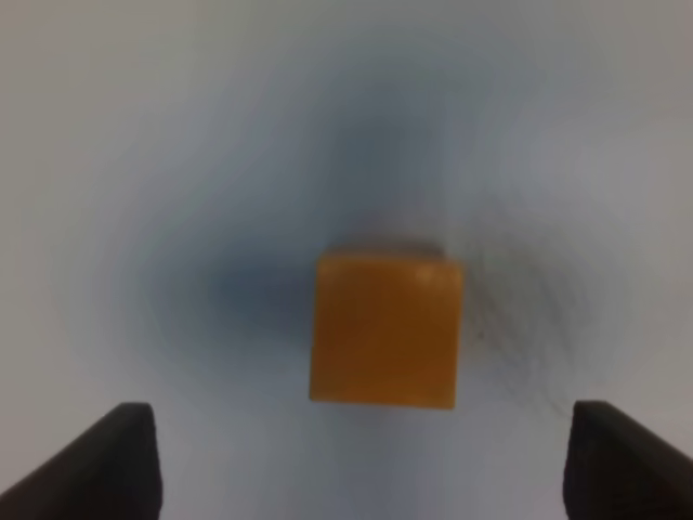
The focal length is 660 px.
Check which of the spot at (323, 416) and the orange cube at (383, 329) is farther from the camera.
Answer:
the spot at (323, 416)
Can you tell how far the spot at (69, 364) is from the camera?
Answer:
~0.238 metres
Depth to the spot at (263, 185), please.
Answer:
~0.231 metres
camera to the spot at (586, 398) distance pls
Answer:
~0.229 metres
